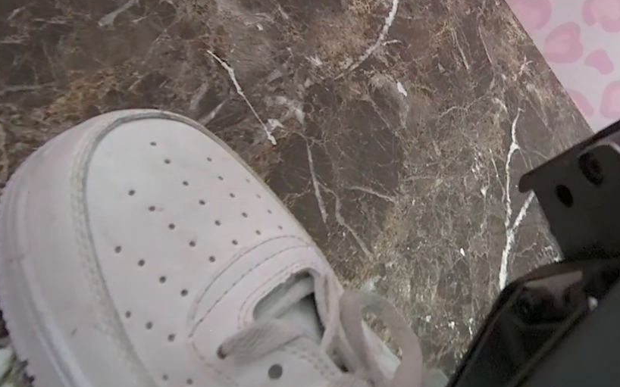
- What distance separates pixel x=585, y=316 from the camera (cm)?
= 9.8
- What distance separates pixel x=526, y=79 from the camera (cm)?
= 51.7
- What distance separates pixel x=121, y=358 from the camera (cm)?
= 16.4
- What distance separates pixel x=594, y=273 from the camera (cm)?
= 11.0
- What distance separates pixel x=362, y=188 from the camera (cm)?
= 30.8
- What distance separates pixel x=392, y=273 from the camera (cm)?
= 29.7
